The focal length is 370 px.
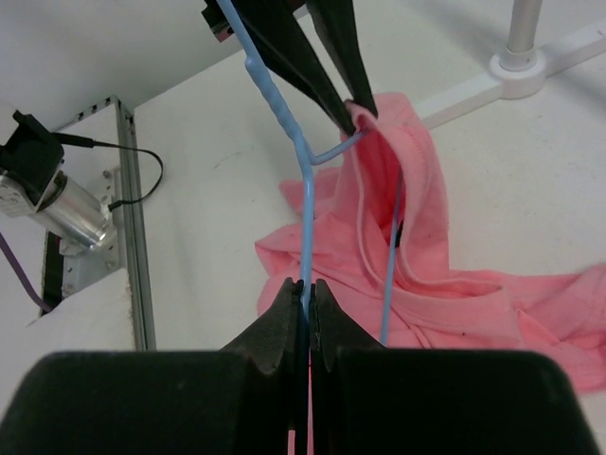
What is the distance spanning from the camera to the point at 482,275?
298 millimetres

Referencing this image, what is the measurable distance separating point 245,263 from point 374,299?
163 millimetres

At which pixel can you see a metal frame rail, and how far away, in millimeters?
[133, 246], 459 millimeters

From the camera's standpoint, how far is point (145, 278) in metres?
0.430

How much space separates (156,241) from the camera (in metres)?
0.459

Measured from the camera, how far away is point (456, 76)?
1.464 ft

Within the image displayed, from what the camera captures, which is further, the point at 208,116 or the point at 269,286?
the point at 208,116

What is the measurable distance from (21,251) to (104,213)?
16.6 cm

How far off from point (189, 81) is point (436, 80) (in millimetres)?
425

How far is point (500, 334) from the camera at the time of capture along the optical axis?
0.232 m

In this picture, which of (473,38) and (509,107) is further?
(473,38)

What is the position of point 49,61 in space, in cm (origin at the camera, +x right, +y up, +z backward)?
(-46.1, 30.2, -65.8)

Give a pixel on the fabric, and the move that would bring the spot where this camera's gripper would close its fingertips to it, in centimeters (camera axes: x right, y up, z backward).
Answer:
(417, 189), offset (6.2, 4.6, -5.5)

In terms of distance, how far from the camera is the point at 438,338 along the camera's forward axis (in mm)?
249

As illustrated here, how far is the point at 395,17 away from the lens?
55.7cm

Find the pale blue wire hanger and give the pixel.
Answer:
(308, 209)

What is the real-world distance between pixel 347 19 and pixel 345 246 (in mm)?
180

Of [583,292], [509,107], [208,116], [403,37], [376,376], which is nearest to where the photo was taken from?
[376,376]

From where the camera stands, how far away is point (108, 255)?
45.7 centimetres

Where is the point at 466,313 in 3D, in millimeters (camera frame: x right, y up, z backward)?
(105, -55, -244)
